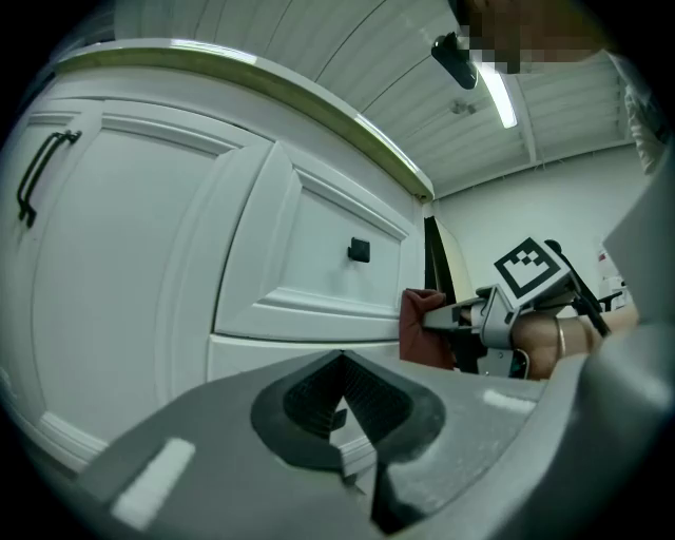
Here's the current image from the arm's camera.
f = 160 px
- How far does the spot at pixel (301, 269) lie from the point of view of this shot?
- around 0.171 m
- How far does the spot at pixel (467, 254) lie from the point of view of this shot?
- around 2.048 m
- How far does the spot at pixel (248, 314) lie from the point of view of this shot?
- around 0.131 m
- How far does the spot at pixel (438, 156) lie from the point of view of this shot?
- around 1.953 m
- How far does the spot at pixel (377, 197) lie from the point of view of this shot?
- around 0.260 m
